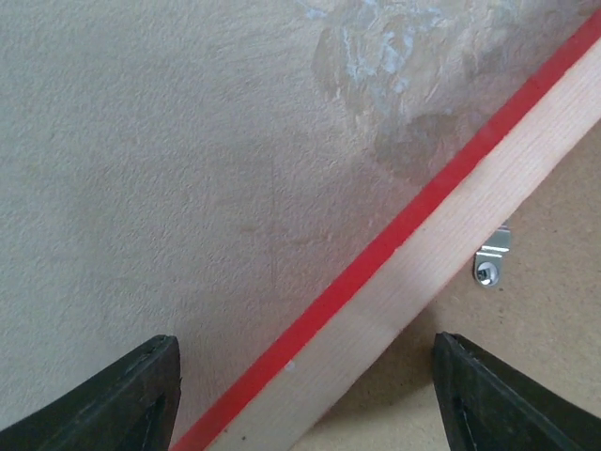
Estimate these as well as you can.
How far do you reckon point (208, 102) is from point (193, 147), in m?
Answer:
around 0.013 m
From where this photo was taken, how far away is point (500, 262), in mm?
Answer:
around 102 mm
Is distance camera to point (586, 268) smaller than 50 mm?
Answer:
no
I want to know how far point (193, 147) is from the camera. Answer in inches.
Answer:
around 3.9 in
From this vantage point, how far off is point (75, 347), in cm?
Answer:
around 9.6 cm
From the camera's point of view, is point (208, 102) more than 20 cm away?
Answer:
no
